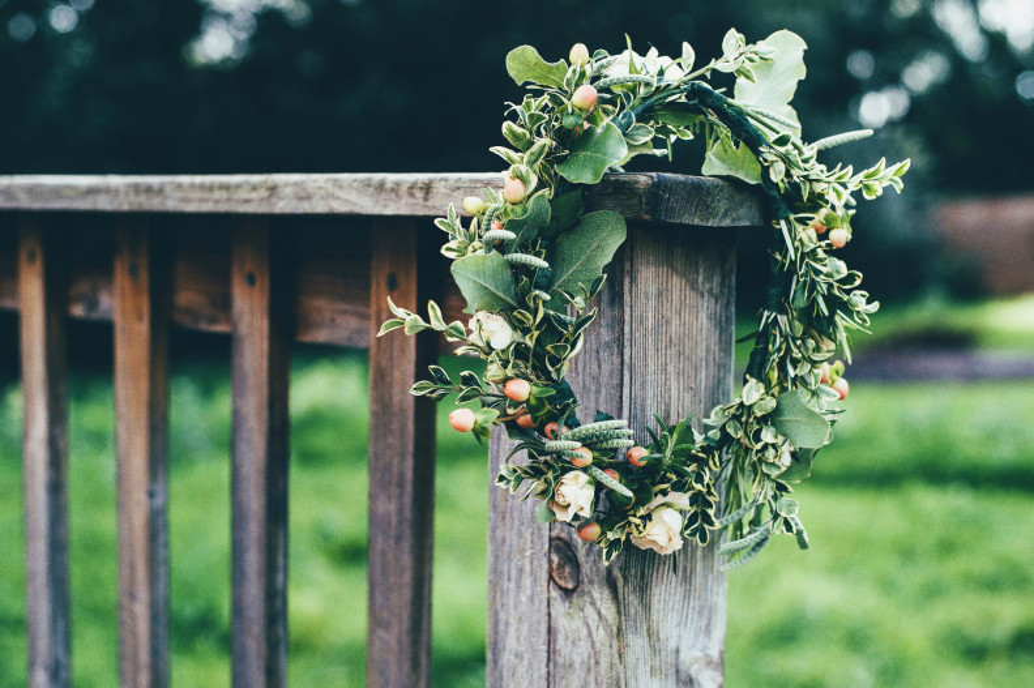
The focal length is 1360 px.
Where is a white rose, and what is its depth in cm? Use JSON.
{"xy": [646, 63], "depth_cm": 56.7}
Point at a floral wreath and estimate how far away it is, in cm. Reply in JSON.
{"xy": [564, 276], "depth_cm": 54.8}
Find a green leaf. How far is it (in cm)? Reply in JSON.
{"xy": [776, 76], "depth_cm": 58.8}
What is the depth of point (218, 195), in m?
0.691
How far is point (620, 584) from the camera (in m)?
0.595
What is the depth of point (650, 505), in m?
0.561
